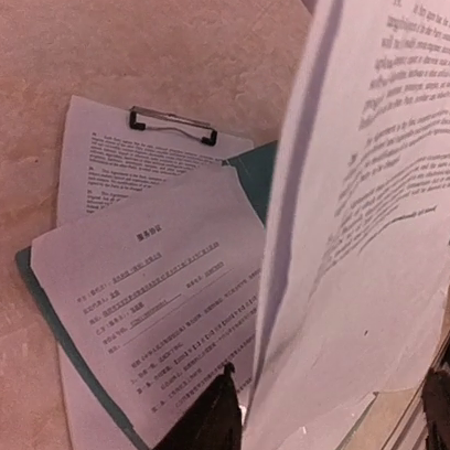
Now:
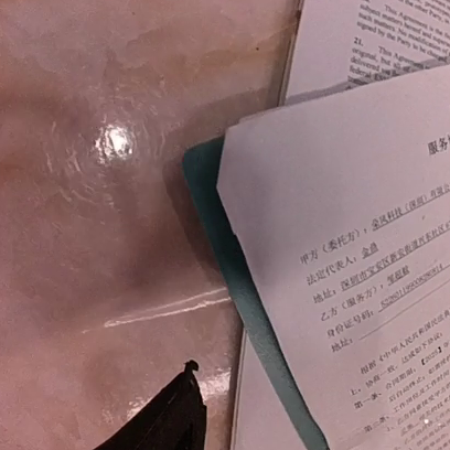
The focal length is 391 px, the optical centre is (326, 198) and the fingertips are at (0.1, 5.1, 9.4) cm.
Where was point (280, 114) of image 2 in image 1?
[56, 231]
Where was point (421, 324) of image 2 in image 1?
[164, 337]
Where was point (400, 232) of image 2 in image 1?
[131, 283]
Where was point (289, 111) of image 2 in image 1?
[60, 229]
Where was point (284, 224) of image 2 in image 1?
[65, 283]
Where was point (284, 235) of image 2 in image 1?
[66, 288]
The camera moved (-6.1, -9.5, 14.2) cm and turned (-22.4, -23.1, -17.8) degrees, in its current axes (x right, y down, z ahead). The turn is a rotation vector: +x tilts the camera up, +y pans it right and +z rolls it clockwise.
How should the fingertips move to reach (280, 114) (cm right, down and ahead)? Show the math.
In image 1: (56, 231)
Lens distortion: large, but it mostly cancels out here
Corrected for the turn = (56, 231) rotated by (22.4, 23.1, 17.8) degrees = (260, 27)
Parallax in y = 27 - 114 = -87 px
Pixels from centre = 27 - 198 = -171 px
Depth = (focal length * move down - pixels from centre * move ahead) / parallax = (391 * (-9.5) - (-171) * 14.2) / (-87) = (-3714.5 - (-2428.2)) / (-87) = -1286.3 / (-87) = 14.8 cm
Right of the camera = (x - centre x) * depth / focal length = (280 - 326) * 14.8 / 391 = -1.7 cm
Down from the camera = (y - centre y) * depth / focal length = (114 - 198) * 14.8 / 391 = -3.2 cm
Offset = (right, down, depth) - fingertips = (-1.7, -3.2, 14.8) - (0.1, 5.1, 9.4) = (-1.8, -8.3, 5.4) cm
Would the fingertips close on that exact spot? no
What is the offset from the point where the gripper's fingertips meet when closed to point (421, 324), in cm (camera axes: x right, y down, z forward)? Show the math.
In image 1: (164, 337)
Lens distortion: large, but it mostly cancels out here
Corrected for the turn = (164, 337) rotated by (22.4, 23.1, 17.8) degrees = (325, 149)
Parallax in y = 149 - 324 = -175 px
Pixels from centre = 149 - 198 = -49 px
Depth = (focal length * move down - pixels from centre * move ahead) / parallax = (391 * (-9.5) - (-49) * 14.2) / (-175) = (-3714.5 - (-695.8)) / (-175) = -3018.7 / (-175) = 17.2 cm
Right of the camera ≈ 4.5 cm
Down from the camera ≈ 5.9 cm
Offset = (right, down, depth) - fingertips = (4.5, 5.9, 17.2) - (0.1, 5.1, 9.4) = (4.4, 0.8, 7.8) cm
Would the fingertips close on that exact spot? no
